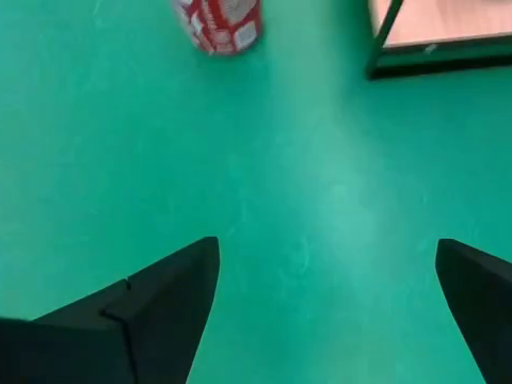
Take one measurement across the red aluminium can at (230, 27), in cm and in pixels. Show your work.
Real span ≈ 5.7 cm
Edges: (185, 27), (261, 27)
Span in the image = 261 - 185 = 76 px
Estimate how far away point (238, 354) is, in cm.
24.0
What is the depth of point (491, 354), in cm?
8.1
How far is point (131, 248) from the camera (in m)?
0.25
